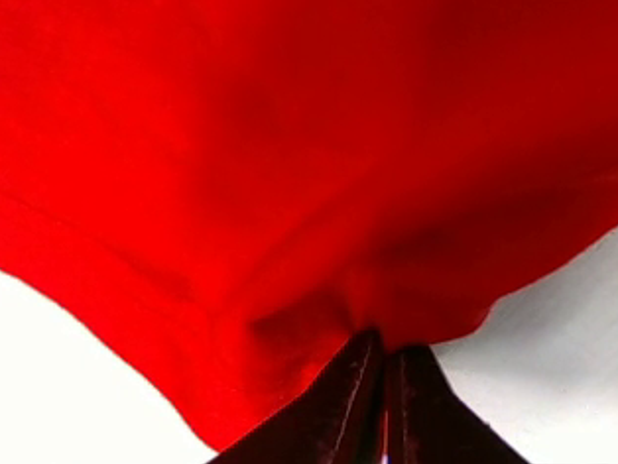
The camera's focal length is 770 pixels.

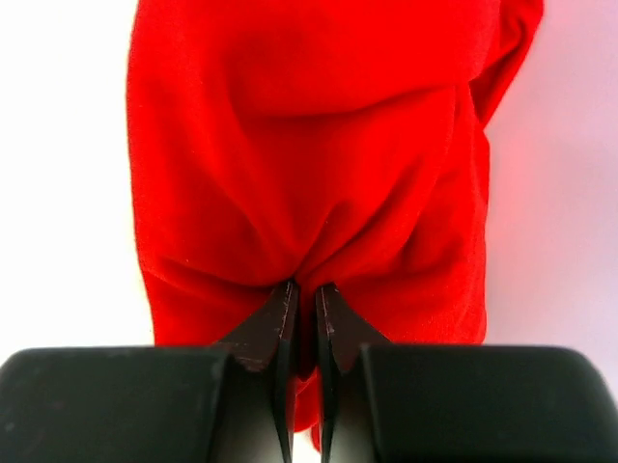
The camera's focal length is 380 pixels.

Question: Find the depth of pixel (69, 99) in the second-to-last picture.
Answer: 133 millimeters.

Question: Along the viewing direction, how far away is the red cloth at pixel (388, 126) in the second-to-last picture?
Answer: 112 millimeters.

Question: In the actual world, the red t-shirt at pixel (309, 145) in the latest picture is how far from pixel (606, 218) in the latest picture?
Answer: 134 millimeters.

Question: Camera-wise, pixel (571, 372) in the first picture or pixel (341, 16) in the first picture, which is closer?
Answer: Pixel (341, 16) in the first picture.

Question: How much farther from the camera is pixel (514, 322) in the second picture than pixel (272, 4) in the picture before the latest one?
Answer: 81 millimeters.

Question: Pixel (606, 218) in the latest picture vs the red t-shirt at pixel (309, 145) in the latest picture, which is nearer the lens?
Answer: The red t-shirt at pixel (309, 145) in the latest picture.

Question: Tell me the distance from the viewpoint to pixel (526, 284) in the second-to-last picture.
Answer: 123 millimeters.

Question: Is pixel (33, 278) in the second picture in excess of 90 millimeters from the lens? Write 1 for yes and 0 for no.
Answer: 1

